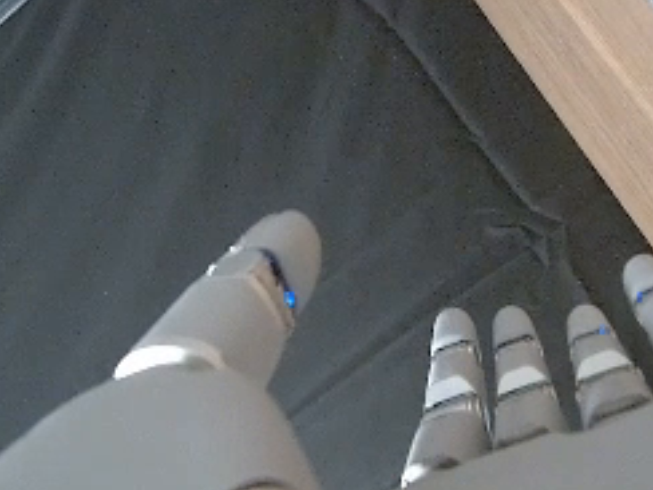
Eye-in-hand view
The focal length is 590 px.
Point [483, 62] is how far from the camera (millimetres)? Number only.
621
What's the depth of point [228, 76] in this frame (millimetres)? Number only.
775
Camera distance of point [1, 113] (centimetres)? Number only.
94.1
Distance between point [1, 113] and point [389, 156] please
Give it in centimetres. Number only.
59.5
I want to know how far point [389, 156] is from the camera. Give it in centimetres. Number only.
63.0
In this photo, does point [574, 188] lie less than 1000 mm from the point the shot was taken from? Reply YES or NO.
YES.
